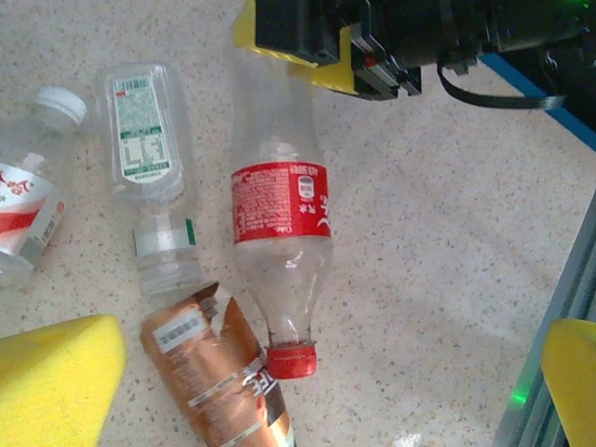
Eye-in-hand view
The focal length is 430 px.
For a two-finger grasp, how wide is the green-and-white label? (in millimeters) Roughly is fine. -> Somewhere near 28 mm.
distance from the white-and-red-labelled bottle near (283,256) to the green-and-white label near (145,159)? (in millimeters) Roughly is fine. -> Around 116 mm.
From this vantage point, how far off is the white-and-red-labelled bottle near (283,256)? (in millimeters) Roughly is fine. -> 247 mm from the camera.
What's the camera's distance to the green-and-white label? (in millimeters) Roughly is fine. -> Somewhere near 279 mm.
